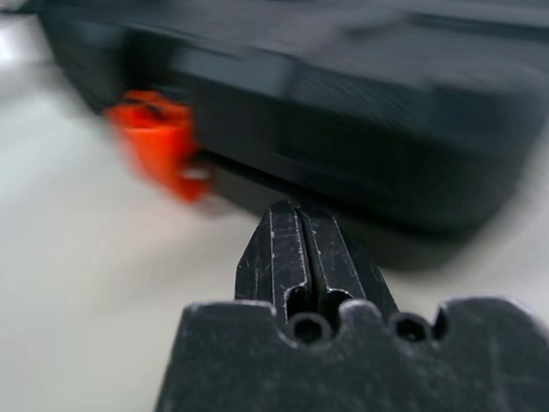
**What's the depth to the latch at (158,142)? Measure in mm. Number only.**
114

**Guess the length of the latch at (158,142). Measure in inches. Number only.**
1.8

